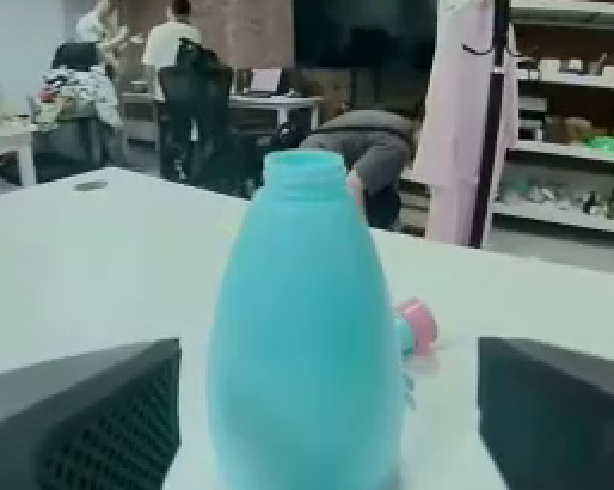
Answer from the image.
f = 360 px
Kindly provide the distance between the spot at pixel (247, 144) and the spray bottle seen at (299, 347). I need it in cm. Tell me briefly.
199.9 cm or so.
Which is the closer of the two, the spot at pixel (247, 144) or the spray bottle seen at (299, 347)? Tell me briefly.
Looks like the spray bottle seen at (299, 347).
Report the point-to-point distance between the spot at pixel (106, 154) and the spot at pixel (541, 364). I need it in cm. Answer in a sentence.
It's about 247.1 cm.
